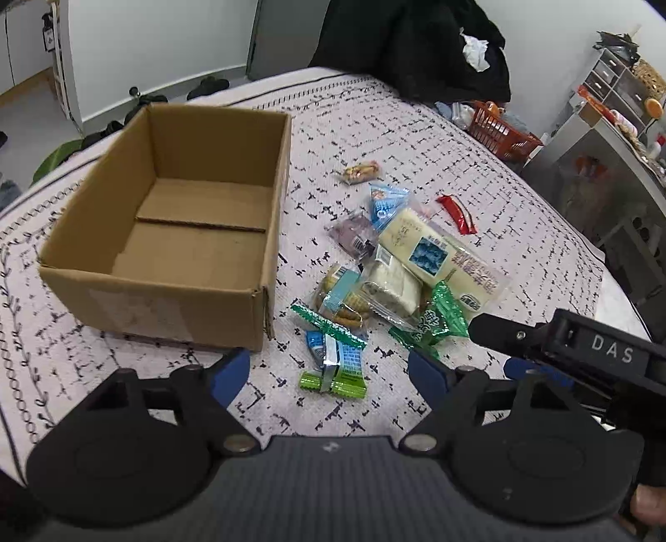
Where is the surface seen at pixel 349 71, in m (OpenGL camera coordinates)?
(0.040, 0.424, -0.536)

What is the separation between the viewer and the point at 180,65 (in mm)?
1032

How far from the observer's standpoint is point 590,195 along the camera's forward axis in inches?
23.85

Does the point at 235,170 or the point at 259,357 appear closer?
the point at 259,357

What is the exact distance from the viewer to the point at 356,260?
29.6 cm

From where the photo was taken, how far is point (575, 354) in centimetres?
9.2

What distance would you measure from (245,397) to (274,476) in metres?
0.167

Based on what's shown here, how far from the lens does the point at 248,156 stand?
284 millimetres

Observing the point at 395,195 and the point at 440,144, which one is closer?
the point at 395,195

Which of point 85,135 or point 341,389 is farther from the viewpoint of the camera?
point 85,135

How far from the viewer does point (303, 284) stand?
10.65 inches

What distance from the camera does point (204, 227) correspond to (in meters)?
0.276

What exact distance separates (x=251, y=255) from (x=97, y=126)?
49.03 inches

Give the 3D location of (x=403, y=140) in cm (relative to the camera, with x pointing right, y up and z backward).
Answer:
(11.5, 21.6, -44.4)

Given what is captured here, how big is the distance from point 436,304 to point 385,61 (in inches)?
20.24

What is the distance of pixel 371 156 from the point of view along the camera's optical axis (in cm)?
39.9

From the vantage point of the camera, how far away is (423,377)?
11.9cm

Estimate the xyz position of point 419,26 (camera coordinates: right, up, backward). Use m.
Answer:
(0.172, 0.482, -0.431)

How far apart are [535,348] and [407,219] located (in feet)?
0.569

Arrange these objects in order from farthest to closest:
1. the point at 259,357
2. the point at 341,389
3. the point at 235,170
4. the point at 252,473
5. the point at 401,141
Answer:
the point at 401,141 > the point at 235,170 > the point at 259,357 > the point at 341,389 > the point at 252,473

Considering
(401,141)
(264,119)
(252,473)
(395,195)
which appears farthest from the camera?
(401,141)

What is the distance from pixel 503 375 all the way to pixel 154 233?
36.2 cm

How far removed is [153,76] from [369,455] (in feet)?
4.922
